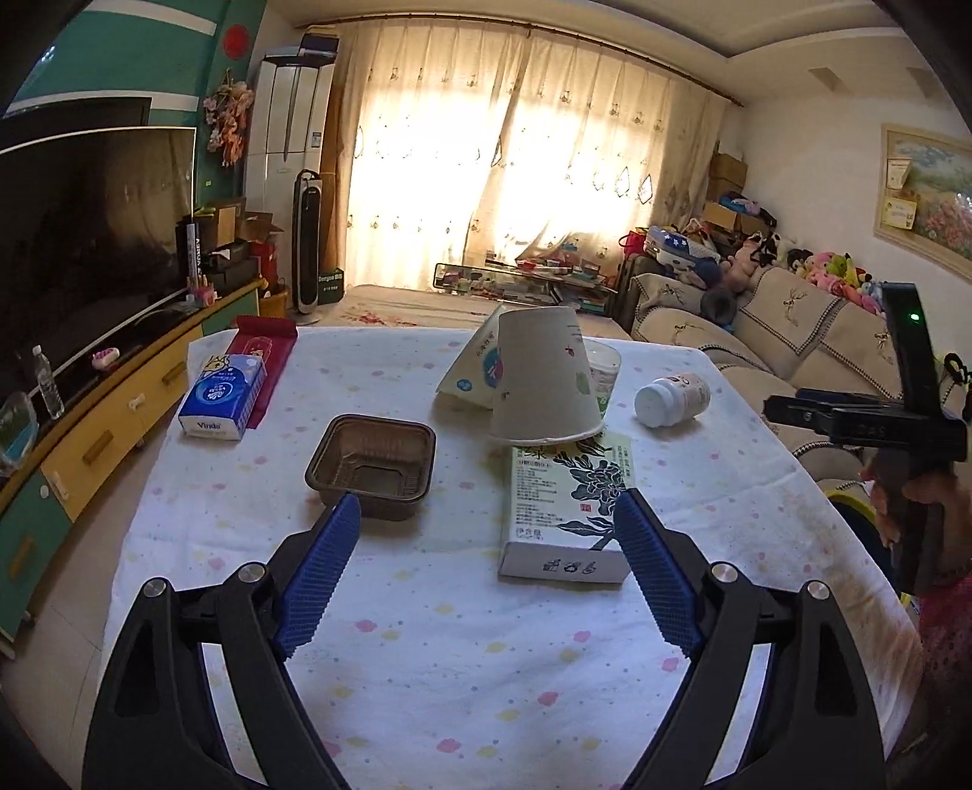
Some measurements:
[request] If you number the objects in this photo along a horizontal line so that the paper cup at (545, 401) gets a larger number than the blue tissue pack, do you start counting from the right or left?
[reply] left
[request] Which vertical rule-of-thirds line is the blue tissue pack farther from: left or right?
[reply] right
